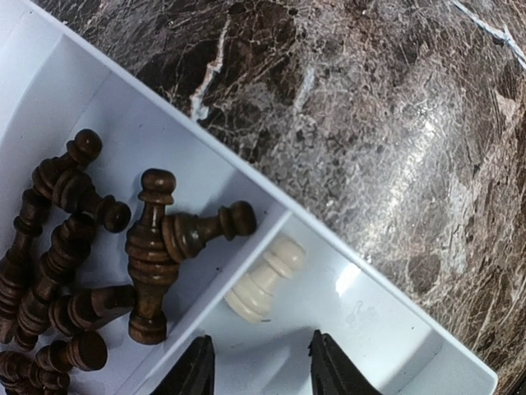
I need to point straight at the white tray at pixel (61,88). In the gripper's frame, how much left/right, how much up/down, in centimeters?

You'd move 8.1 cm left and 9.1 cm up.

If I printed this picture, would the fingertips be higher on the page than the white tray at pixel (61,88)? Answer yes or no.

No.

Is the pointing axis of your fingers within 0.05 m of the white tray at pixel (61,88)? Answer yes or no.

no

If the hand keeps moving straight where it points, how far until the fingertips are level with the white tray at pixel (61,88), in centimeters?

Roughly 3.6 cm ahead of the tips.

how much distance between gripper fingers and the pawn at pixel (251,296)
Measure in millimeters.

The pawn at pixel (251,296) is 25 mm away.

